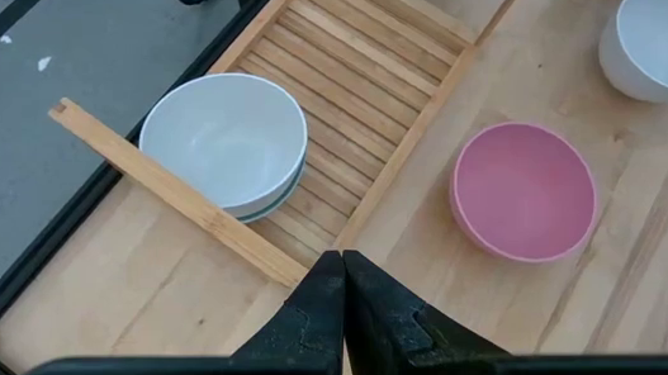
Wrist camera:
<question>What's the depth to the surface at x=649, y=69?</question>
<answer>roughly 21.8 inches</answer>
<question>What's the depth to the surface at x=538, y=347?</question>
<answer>roughly 18.1 inches</answer>
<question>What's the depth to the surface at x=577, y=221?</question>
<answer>roughly 17.3 inches</answer>
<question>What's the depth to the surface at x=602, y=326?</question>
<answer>roughly 18.6 inches</answer>
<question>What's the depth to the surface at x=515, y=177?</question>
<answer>roughly 19.4 inches</answer>
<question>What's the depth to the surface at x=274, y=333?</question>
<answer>roughly 2.4 inches</answer>
